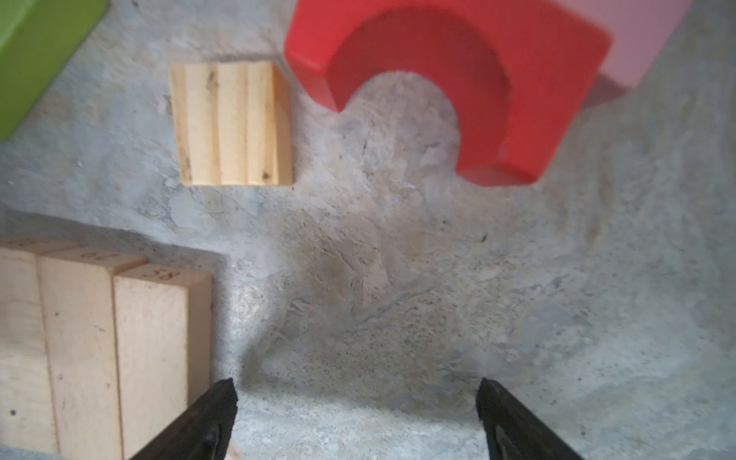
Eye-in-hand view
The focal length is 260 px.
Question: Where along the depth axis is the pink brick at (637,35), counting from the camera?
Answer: 0.062 meters.

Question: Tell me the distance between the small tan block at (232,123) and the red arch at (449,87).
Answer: 0.062 meters.

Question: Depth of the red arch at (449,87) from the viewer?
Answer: 0.074 meters.

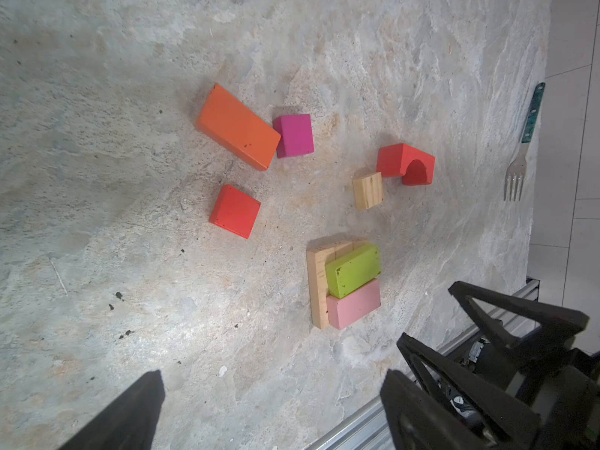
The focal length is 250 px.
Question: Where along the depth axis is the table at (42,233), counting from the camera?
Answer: 0.132 meters.

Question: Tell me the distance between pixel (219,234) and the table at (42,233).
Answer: 0.107 meters.

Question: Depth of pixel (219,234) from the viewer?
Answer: 0.195 meters.

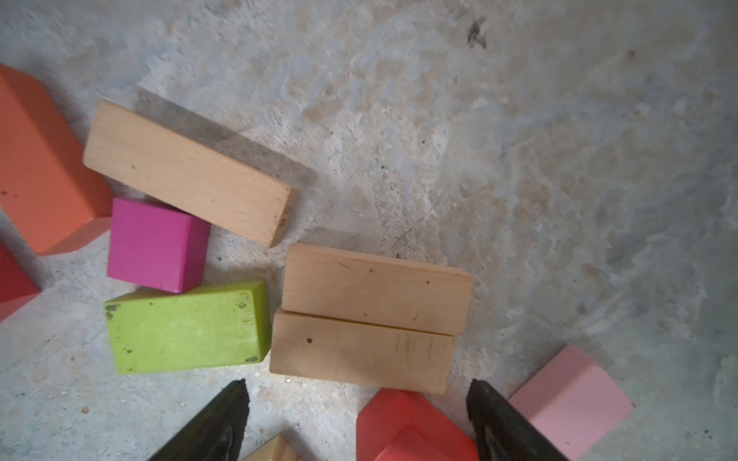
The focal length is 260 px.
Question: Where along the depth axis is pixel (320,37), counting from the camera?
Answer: 0.104 meters.

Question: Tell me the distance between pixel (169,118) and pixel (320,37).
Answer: 0.070 meters.

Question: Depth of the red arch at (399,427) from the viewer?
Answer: 0.099 meters.

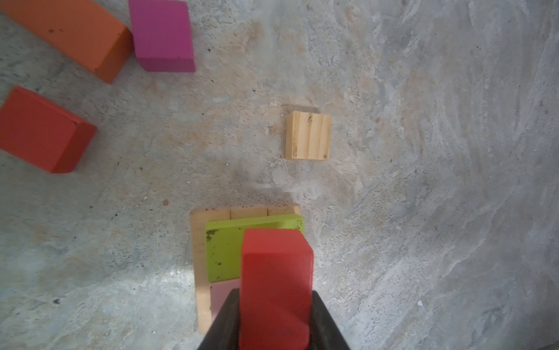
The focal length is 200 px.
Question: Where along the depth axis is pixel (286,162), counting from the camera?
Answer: 0.150 meters.

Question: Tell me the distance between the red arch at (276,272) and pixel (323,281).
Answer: 0.107 meters.

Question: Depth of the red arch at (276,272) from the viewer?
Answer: 0.077 meters.

